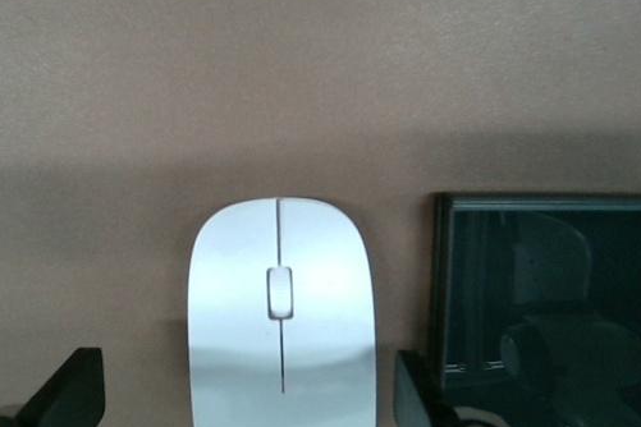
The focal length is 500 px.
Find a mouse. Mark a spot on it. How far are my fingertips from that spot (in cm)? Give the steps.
Where the fingertips would meet: pixel (249, 379), depth ≈ 16.4 cm
Mouse: pixel (280, 285), depth ≈ 14.3 cm
Ahead = object depth − fingertip depth = 14.3 − 16.4 = -2.1 cm
Right of the fingertips ≈ 1.0 cm
Down from the fingertips ≈ -3.5 cm
Distance = √(ahead² + right² + down²) = √((-2.1)² + 1.0² + (-3.5)²) = 4.2 cm
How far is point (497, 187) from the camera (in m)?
0.16
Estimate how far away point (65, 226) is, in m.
0.16
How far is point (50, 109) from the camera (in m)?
0.16
